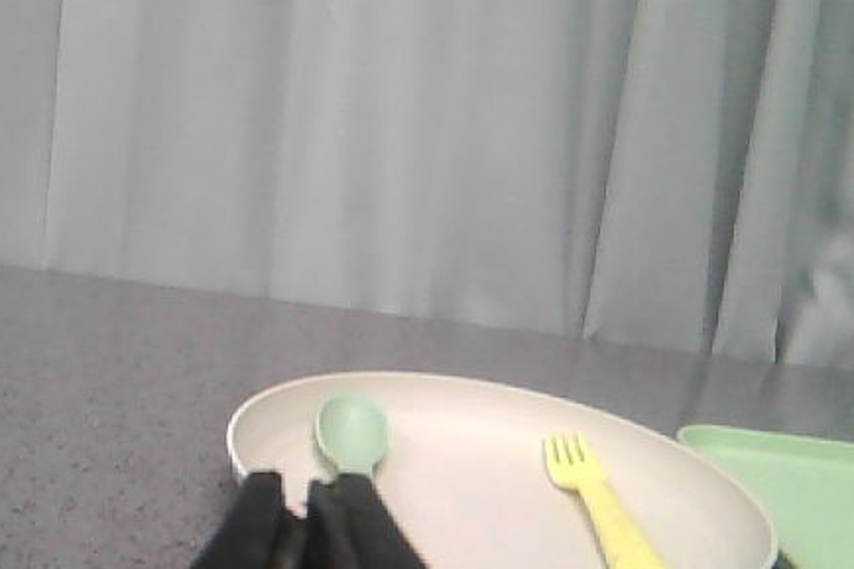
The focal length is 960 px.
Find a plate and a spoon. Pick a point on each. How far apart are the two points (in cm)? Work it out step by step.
Plate: pixel (465, 487), depth ≈ 44.6 cm
Spoon: pixel (351, 424), depth ≈ 46.1 cm
Difference across the image ≈ 5.9 cm
Depth difference = 46.1 - 44.6 = 1.5 cm
Total distance = sqrt(difference across the image^2 + depth difference^2) = sqrt(5.9^2 + 1.5^2) = 6.1 cm
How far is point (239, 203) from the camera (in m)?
0.768
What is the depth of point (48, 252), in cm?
77.7
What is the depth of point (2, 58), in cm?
73.9
